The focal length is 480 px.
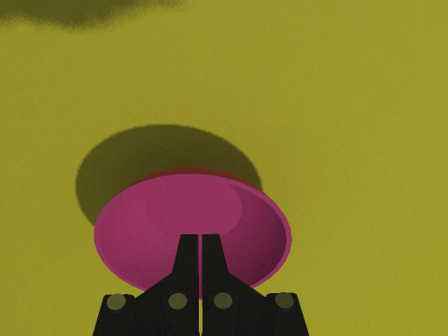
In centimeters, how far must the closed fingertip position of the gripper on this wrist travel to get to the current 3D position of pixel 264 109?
12.1

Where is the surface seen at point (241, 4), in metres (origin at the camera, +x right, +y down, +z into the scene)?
(0.007, -0.071, 0.210)

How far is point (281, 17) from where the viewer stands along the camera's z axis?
0.215 metres

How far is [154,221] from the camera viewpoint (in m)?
0.298

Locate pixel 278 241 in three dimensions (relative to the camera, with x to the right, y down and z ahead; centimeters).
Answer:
(3.1, 4.2, 28.0)

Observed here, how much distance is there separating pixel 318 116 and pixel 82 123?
0.123 meters

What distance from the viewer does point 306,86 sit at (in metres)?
0.239

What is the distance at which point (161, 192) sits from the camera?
0.281 meters

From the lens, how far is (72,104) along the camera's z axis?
0.796 ft

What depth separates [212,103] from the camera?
0.244 meters

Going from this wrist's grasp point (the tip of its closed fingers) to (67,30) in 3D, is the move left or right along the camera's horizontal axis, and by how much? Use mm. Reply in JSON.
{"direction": "left", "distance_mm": 64}

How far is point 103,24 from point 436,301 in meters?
0.311

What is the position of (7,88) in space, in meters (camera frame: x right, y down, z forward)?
(-0.108, -0.040, 0.235)

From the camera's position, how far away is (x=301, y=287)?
13.99 inches

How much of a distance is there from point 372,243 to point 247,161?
111 millimetres

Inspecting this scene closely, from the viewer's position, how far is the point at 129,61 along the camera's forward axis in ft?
0.745

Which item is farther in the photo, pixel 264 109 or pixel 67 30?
pixel 264 109

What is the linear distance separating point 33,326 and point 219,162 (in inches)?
9.17

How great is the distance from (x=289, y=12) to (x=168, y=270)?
17.7 cm

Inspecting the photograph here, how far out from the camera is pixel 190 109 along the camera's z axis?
0.247m

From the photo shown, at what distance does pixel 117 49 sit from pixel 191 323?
0.149 metres
